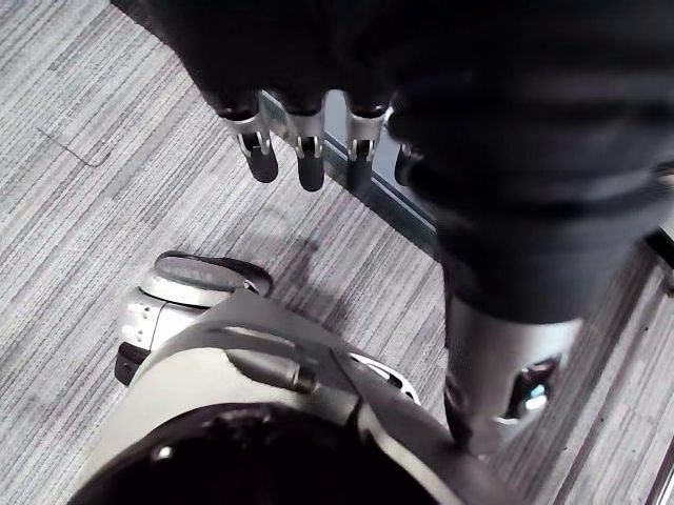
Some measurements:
greater camera distance (the spot at column 243, row 180, the spot at column 212, row 318): The spot at column 243, row 180
z offset the spot at column 45, row 28 from the spot at column 504, row 256: 0.432 m
the spot at column 18, row 273 distance to camera: 0.480 m
the spot at column 198, row 211 camera depth: 0.538 m
straight-line distance the spot at column 603, row 100 to the spot at column 18, row 273: 0.690 m
